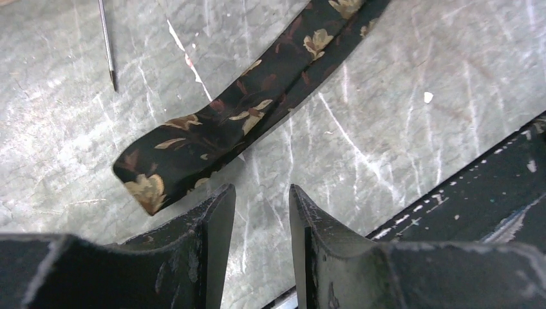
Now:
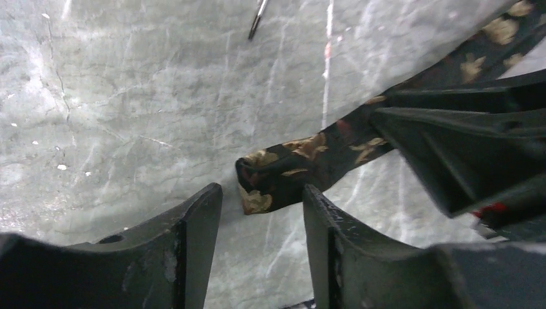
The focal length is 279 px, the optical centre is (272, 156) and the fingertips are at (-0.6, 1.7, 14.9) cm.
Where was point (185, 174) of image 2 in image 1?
[120, 216]
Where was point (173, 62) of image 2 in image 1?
[67, 139]
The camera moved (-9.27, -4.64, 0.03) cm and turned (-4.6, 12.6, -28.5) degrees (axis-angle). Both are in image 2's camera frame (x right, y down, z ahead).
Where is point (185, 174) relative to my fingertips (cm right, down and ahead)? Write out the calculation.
Match in image 1: (120, 216)
Lens distortion: small
Without the rotation = (120, 216) rotated by (4.6, -12.6, 28.5) degrees = (24, 93)
Shift in x = 24 - 185 = -161 px
Pixels from centre = 24 - 272 = -248 px
Depth = (focal length * move right - pixels from centre * move ahead) / shift = (279 * (-9.27) - (-248) * 0.03) / (-161) = (-2586.33 - (-7.44)) / (-161) = -2578.89 / (-161) = 16.0 cm
Right of the camera = (x - centre x) * depth / focal length = (185 - 272) * 16.0 / 279 = -5.0 cm
Down from the camera = (y - centre y) * depth / focal length = (174 - 156) * 16.0 / 279 = 1.0 cm
From the fingertips = (right, down, depth) - fingertips = (-5.0, 1.0, 16.0) - (-0.6, 1.7, 14.9) = (-4.4, -0.7, 1.1) cm
Between the fingers? maybe
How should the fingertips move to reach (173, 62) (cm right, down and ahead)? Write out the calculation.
Match in image 1: (67, 139)
Lens distortion: small
Without the rotation = (67, 139) rotated by (4.6, -12.6, 28.5) degrees = (-2, -26)
Shift in x = -2 - 173 = -175 px
Pixels from centre = -2 - 272 = -274 px
Depth = (focal length * move right - pixels from centre * move ahead) / shift = (279 * (-9.27) - (-274) * 0.03) / (-175) = (-2586.33 - (-8.22)) / (-175) = -2578.11 / (-175) = 14.7 cm
Right of the camera = (x - centre x) * depth / focal length = (173 - 272) * 14.7 / 279 = -5.2 cm
Down from the camera = (y - centre y) * depth / focal length = (62 - 156) * 14.7 / 279 = -5.0 cm
From the fingertips = (right, down, depth) - fingertips = (-5.2, -5.0, 14.7) - (-0.6, 1.7, 14.9) = (-4.6, -6.7, -0.2) cm
Between the fingers? no
